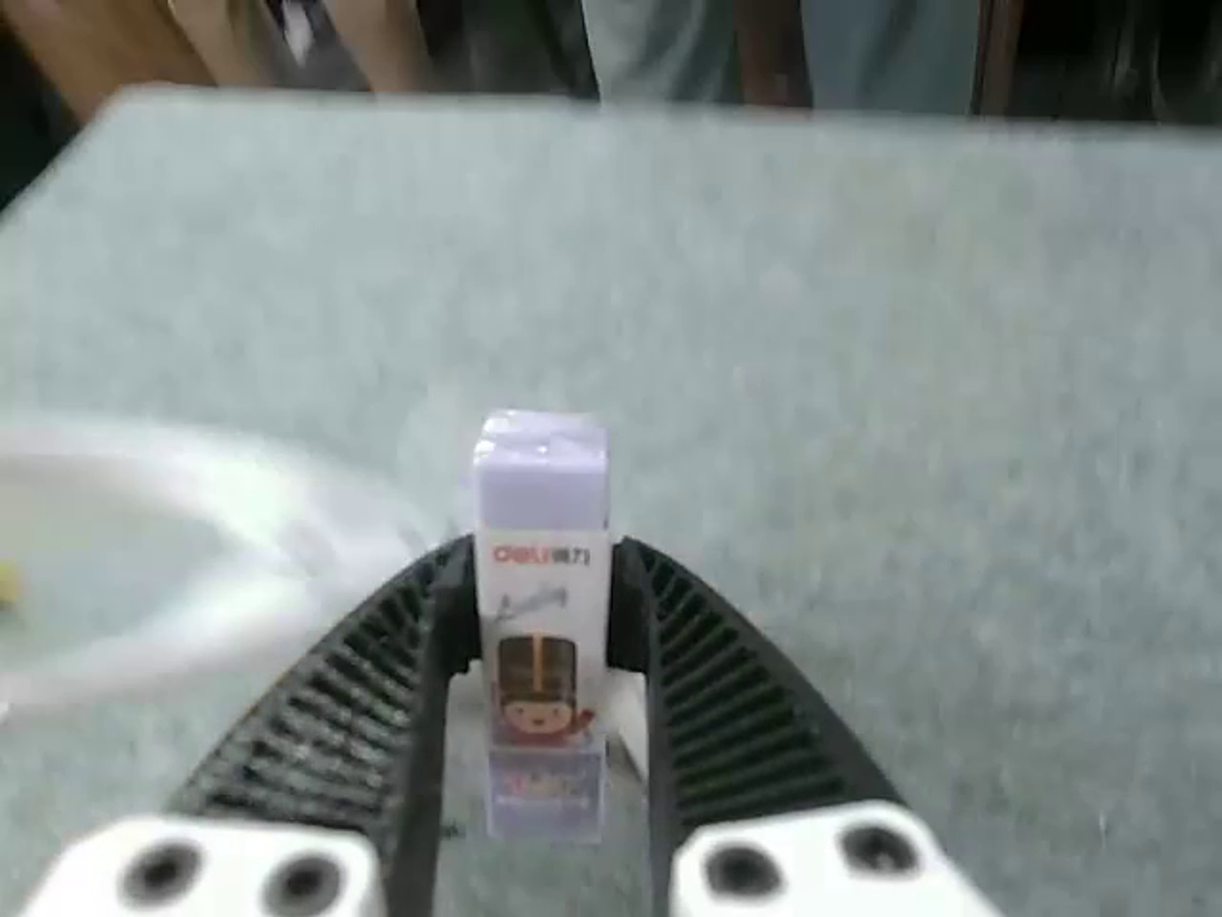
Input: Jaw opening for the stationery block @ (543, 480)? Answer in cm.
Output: 1.9 centimeters.
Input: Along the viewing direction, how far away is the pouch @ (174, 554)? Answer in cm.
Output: 40.3 centimeters.
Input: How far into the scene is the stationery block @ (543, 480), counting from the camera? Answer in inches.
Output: 4.7 inches.
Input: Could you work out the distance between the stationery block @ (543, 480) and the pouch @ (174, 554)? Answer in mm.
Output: 343 millimeters.
